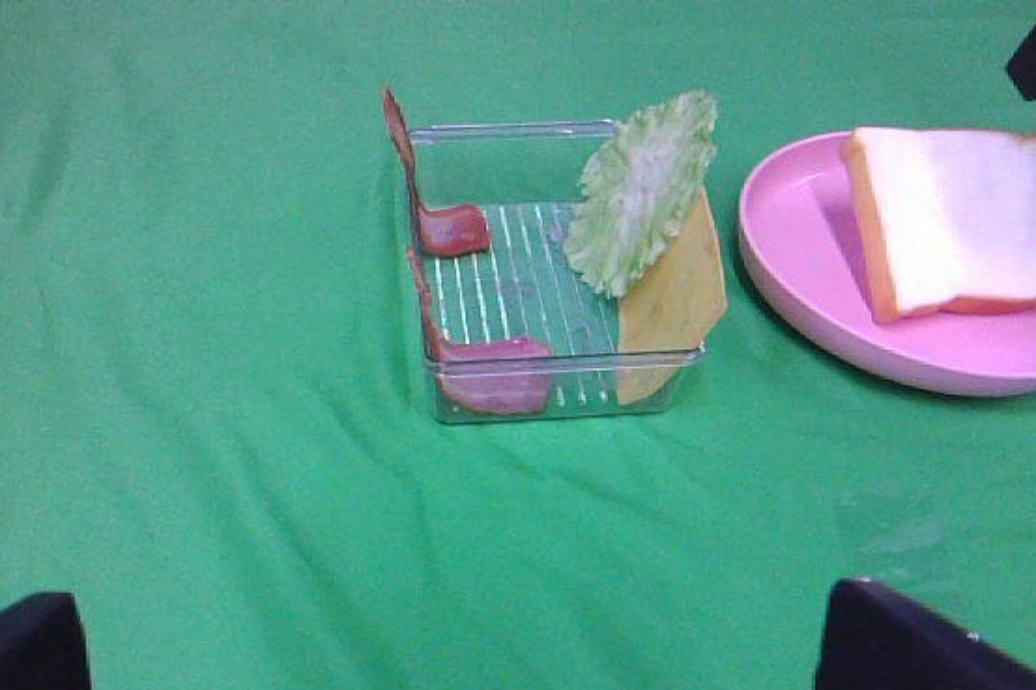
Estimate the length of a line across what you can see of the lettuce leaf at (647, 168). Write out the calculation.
Physical size ≈ 11.6 cm
Endpoints: (585, 283), (691, 90)
Size in the image = sqrt((691 - 585)^2 + (283 - 90)^2) = 220 px
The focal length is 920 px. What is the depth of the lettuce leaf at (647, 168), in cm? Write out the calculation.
Distance = focal length * physical size / size in the image = 920 * 11.6 / 220 = 48.5 cm
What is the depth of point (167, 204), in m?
0.56
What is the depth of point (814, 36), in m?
0.71
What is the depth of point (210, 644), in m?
0.38
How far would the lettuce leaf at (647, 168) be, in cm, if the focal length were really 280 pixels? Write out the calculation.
Distance = focal length * physical size / size in the image = 280 * 11.6 / 220 = 14.8 cm
